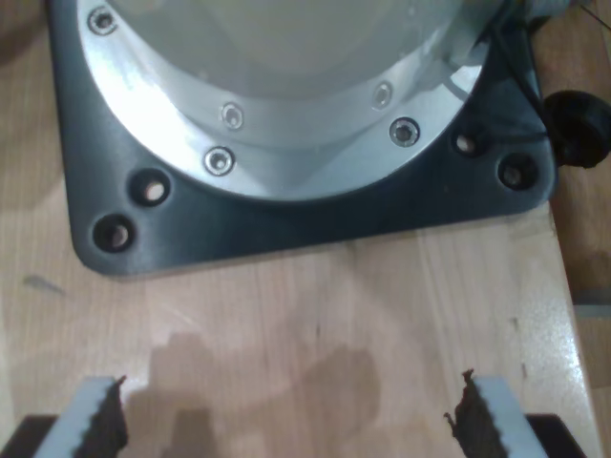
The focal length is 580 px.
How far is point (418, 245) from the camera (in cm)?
18.0
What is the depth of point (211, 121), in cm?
16.1
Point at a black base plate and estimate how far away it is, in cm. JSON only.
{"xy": [446, 186], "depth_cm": 17.6}
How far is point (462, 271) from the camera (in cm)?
17.9
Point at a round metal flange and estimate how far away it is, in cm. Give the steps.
Location: (329, 156)
Endpoints: (100, 91), (443, 129)
Size in pixels = sqrt((443 - 100)^2 + (129 - 91)^2) = 345 px
Actual size ≈ 9.9 cm
Depth = focal length * actual size / size in pixels = 580 * 9.9 / 345 = 16.6 cm
